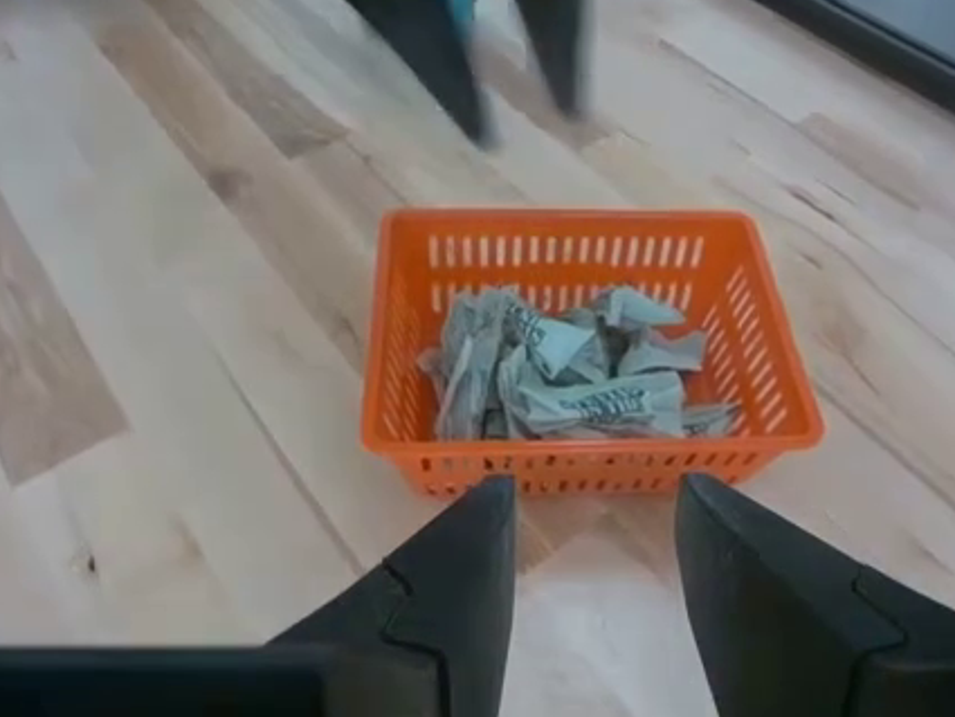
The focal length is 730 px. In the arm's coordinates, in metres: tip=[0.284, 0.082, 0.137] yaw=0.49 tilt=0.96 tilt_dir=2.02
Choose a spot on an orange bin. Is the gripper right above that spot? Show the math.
Orange bin: pixel (688, 255)
Going straight down, the gripper lands at: (533, 708)
Gap right in the picture ≈ 0.065 m
Gap up in the picture ≈ 0.176 m
Picture right, in the arm's axes = (cos(yaw), sin(yaw)) = (cos(0.49), sin(0.49)) = (0.882, 0.471)
Picture up, in the arm's axes = (-sin(yaw), cos(yaw)) = (-0.471, 0.882)
Move = gap right * picture right + gap up * picture up = 0.065 * (0.882, 0.471) + 0.176 * (-0.471, 0.882) = (-0.026, 0.186) m
New position = tip + move = (0.284, 0.082) + (-0.026, 0.186) = (0.258, 0.268) m
Distance to move = sqrt((-0.026)^2 + 0.186^2) = 0.188 m
Lined up (within 0.02 m)? 0.188 >= 0.02, so no
